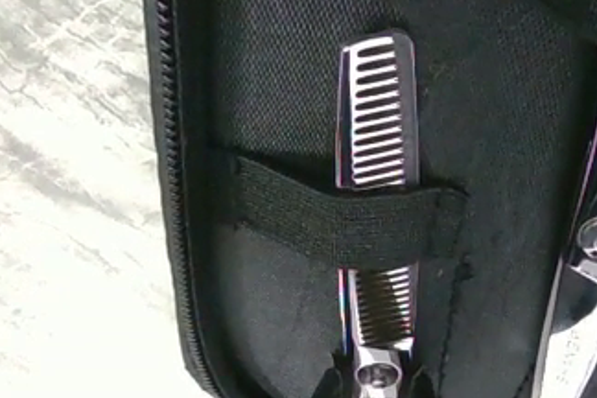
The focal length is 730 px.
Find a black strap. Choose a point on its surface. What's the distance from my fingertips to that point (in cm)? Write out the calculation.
Where the fingertips would meet: pixel (382, 388), depth: about 14.9 cm
Black strap: pixel (380, 229), depth: about 11.9 cm
Ahead = object depth - fingertip depth = 11.9 - 14.9 = -3.0 cm
Right of the fingertips: about 0.1 cm
Down from the fingertips: about -3.0 cm
Total distance = sqrt(ahead^2 + right^2 + down^2) = sqrt((-3.0)^2 + 0.1^2 + (-3.0)^2) = 4.2 cm
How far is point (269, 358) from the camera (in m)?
0.162
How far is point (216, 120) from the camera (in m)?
0.114
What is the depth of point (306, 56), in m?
0.102
